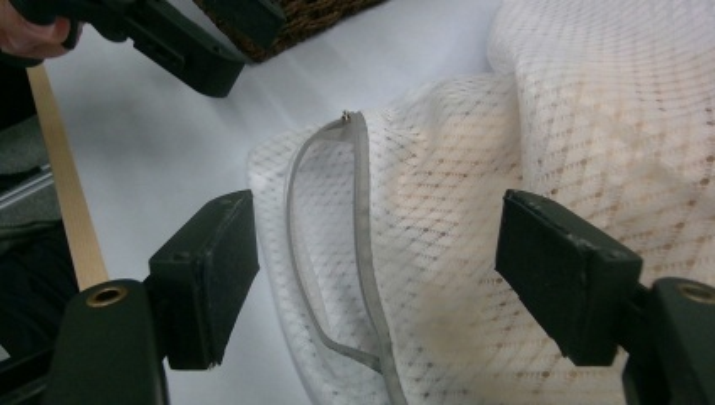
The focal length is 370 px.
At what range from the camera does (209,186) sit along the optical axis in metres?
0.22

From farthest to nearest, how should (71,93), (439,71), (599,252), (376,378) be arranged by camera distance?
(71,93)
(439,71)
(376,378)
(599,252)

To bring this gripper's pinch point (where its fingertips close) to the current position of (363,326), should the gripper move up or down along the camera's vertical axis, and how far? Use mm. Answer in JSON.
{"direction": "down", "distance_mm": 50}

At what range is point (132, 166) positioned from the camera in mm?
240

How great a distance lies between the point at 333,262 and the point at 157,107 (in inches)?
7.16

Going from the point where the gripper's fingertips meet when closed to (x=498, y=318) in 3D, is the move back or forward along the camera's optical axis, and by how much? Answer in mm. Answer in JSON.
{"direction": "forward", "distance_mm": 36}

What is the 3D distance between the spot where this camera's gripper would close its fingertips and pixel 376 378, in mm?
84

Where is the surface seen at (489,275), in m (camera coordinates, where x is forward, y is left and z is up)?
(0.156, -0.057, -0.031)

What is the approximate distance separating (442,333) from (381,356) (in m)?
0.03

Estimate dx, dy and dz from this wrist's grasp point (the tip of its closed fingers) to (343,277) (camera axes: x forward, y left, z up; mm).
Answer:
(73, 15, -29)

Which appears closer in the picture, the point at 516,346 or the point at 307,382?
the point at 516,346

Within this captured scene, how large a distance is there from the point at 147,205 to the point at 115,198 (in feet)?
0.08

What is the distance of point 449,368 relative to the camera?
5.80 inches

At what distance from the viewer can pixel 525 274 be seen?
8.9 centimetres

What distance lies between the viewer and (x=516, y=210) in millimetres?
90

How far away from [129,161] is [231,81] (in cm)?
13.2

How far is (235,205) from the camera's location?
0.295ft

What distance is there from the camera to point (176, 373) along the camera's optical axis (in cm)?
17.2

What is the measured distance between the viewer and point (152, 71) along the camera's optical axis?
28.3 centimetres

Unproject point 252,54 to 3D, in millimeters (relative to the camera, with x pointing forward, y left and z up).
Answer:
(266, 76, 108)

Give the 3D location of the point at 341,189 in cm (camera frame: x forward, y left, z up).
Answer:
(21.0, 0.8, 0.8)

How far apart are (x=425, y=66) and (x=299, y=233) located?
14.7 cm

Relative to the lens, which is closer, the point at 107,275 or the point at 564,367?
the point at 564,367

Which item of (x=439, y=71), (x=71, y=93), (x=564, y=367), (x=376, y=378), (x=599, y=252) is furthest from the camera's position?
(x=71, y=93)

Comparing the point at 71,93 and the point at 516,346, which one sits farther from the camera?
the point at 71,93

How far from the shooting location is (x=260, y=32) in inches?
7.69
